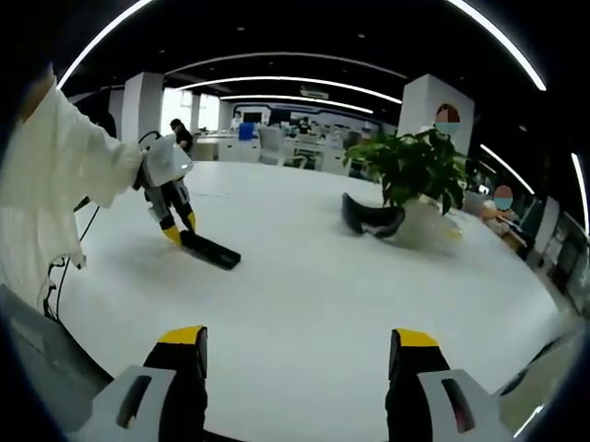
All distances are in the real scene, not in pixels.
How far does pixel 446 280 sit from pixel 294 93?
5.682 meters

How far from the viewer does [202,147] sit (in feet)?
8.404

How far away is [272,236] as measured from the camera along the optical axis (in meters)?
0.419

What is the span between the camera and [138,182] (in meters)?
0.246

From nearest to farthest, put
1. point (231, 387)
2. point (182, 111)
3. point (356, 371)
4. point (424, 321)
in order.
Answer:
point (231, 387) < point (356, 371) < point (424, 321) < point (182, 111)

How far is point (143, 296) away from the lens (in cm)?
21.9

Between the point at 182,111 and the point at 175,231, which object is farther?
the point at 182,111

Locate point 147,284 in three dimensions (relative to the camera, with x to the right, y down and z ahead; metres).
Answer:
(-0.244, 0.079, 0.243)

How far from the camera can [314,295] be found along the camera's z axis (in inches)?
11.33

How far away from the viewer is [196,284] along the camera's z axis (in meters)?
0.269

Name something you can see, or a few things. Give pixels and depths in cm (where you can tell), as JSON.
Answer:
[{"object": "table", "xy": [304, 276], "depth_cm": 32.2}, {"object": "white sleeve", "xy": [64, 175]}, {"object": "remote control", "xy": [210, 250], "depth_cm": 31.9}, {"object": "potted plant", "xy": [415, 170], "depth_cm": 38.6}]

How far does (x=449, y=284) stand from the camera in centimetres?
32.9

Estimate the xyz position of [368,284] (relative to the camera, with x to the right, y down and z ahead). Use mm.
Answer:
(127, 85, 319)

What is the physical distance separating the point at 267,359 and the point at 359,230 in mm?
369

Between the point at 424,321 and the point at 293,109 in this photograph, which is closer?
the point at 424,321

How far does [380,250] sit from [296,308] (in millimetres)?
258

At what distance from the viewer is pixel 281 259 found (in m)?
0.353

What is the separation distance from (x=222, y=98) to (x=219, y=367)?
252.84 inches
